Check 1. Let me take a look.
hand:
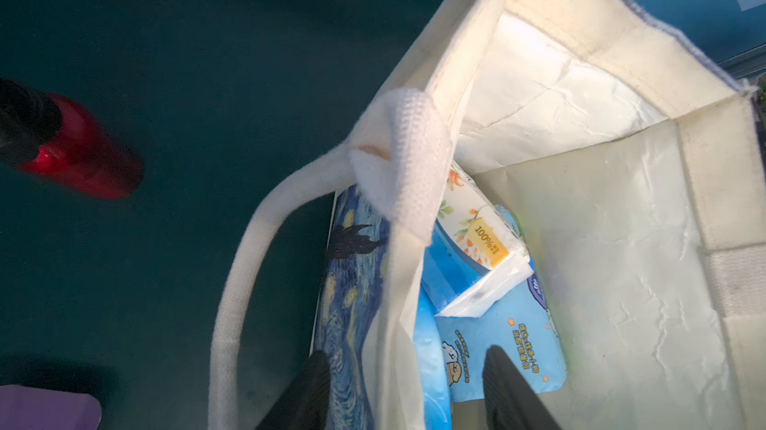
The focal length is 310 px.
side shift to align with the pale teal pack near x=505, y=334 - Right: 2.9in.
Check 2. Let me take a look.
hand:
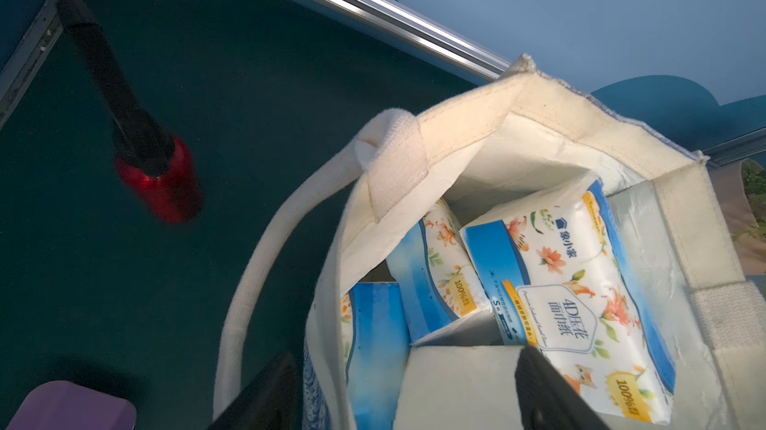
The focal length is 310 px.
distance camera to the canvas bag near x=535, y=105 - 6.9in.
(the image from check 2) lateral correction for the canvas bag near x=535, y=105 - Right.
